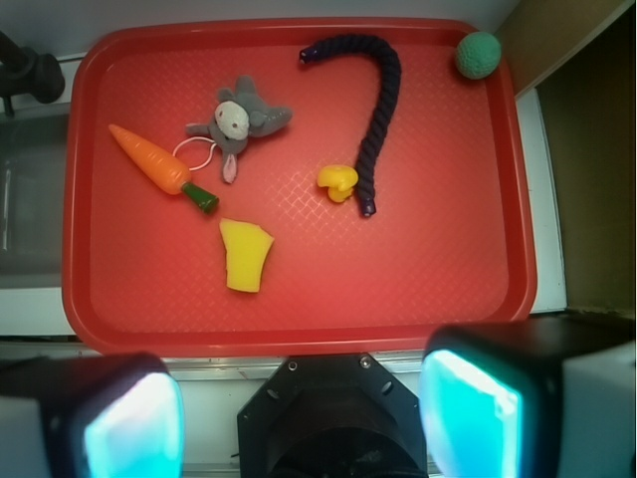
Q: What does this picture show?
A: A red tray seen from above holds a toy carrot, a grey plush animal, a dark twisted rope, a green ball and two small yellow objects, with a gripper's glowing fingers at the bottom.
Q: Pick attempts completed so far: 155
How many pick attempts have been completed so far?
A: So far, 155 pick attempts have been completed.
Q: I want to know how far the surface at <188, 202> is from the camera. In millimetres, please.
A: 307mm
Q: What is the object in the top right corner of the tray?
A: A green textured ball
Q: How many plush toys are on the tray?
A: There is one plush toy.
